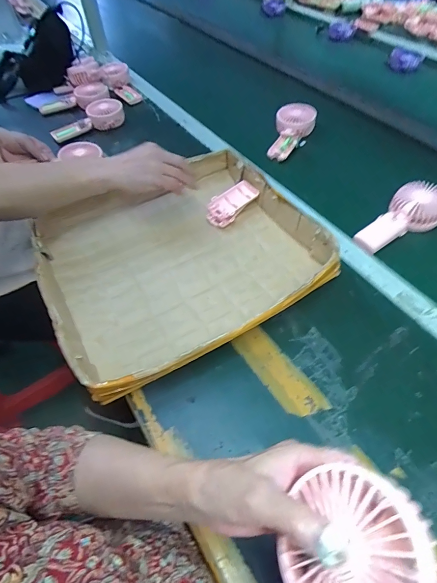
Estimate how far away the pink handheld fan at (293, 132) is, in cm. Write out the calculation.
Endpoints: (295, 103), (281, 162)
Actual size ≈ 14.0 cm
Size in the image = √((295 - 281)² + (162 - 103)²) = 61 px
Focal length ≈ 360 px
Distance from the camera = focal length · actual size / size in the image = 360 · 14.0 / 61 = 82.6 cm
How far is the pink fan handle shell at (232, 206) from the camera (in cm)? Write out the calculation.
Endpoints: (249, 183), (209, 222)
Actual size ≈ 10.4 cm
Size in the image = √((249 - 209)² + (222 - 183)²) = 56 px
Distance from the camera = focal length · actual size / size in the image = 360 · 10.4 / 56 = 66.9 cm
